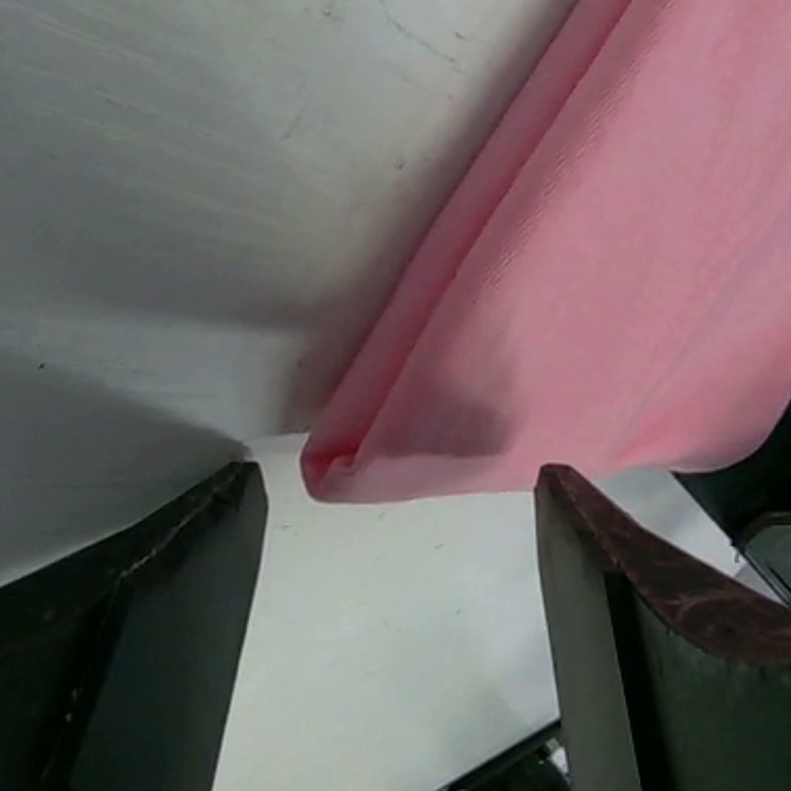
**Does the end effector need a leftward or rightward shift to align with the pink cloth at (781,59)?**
right

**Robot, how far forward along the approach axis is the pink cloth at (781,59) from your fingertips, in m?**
0.056 metres

